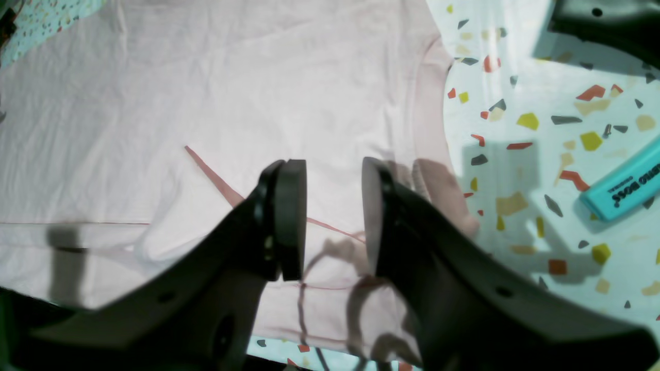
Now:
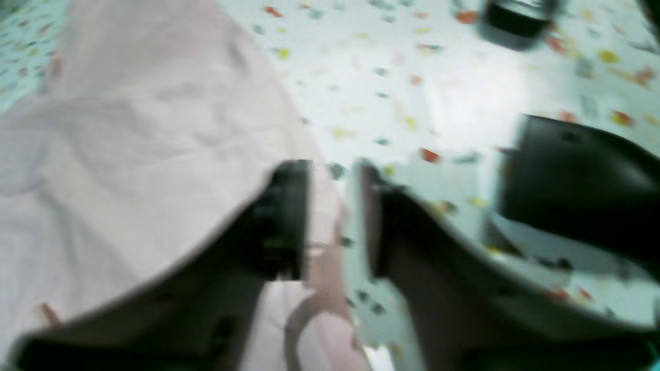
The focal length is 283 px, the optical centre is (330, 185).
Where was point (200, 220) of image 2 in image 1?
[279, 71]
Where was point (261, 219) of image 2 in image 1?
on the gripper
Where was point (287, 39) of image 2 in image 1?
out of view
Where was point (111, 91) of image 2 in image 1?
out of view
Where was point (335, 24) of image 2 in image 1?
out of view
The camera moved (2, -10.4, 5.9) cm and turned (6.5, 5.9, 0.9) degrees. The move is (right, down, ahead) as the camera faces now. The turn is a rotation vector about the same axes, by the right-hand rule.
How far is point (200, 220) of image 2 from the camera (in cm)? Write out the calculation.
Match in image 1: (279, 71)
Lens distortion: small
Without the rotation = (279, 71) rotated by (-6.5, -5.9, -0.9) degrees = (249, 106)
Disparity in y = 106 − 220 = -114 px
Pixels from centre = 106 − 185 = -79 px
Depth = (focal length × move down − pixels from centre × move ahead) / disparity = (283 × (-10.4) − (-79) × 5.9) / (-114) = (-2943.2 − (-466.1)) / (-114) = -2477.1 / (-114) = 21.7 cm
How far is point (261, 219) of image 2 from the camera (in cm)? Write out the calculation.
Match in image 1: it moves with the camera, so can't triangulate
Estimated depth ≈ 8.4 cm
